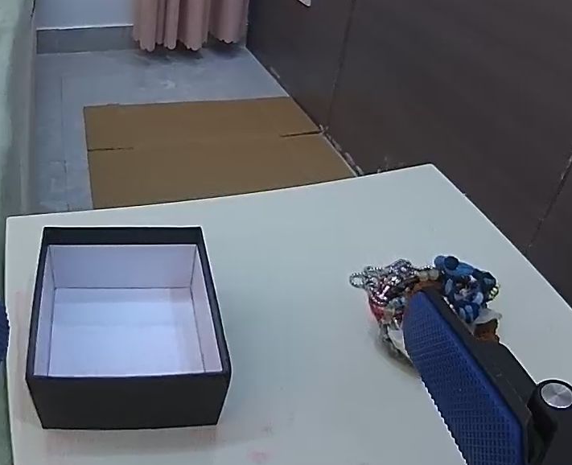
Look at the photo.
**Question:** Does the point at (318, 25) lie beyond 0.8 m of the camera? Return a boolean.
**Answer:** True

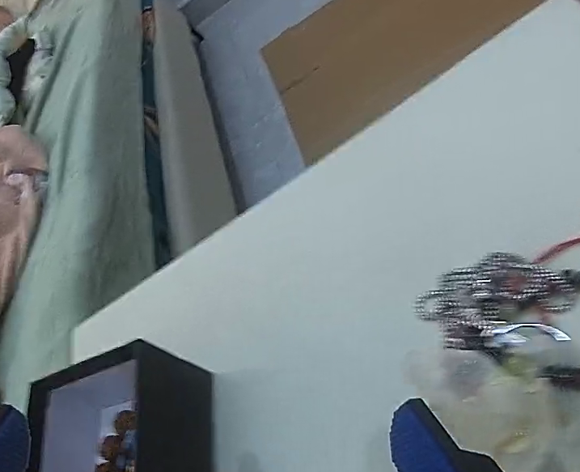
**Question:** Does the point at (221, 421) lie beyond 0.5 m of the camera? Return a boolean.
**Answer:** False

